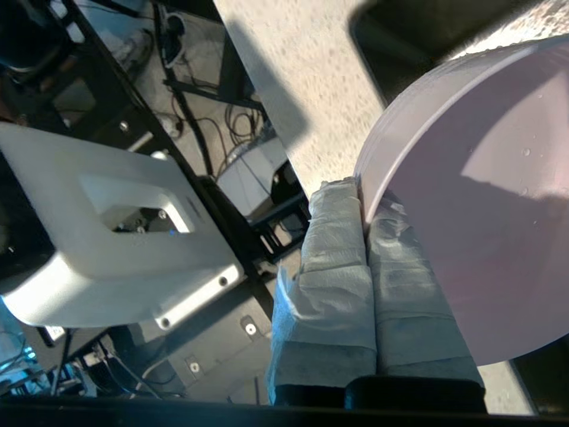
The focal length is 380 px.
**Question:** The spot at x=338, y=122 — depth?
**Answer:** 327 mm, roughly.

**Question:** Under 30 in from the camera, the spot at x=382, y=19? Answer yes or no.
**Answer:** Yes

